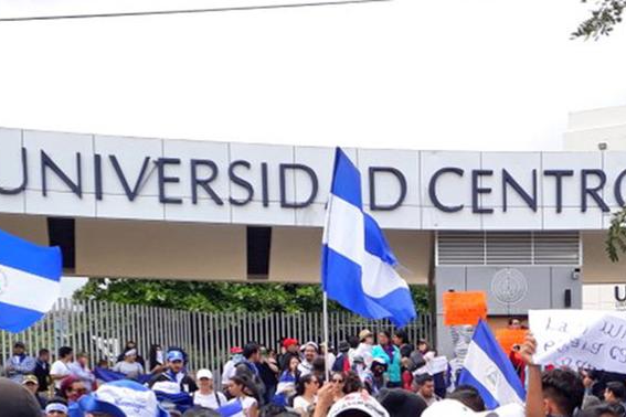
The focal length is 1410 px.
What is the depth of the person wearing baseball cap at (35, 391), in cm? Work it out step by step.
Edges: (24, 375), (47, 402)
Actual span ≈ 38.8 cm
Apparent span = √((47 - 24)² + (402 - 375)²) = 35 px
Distance from the camera = focal length · actual span / apparent span = 1410 · 38.8 / 35 = 1563.1 cm
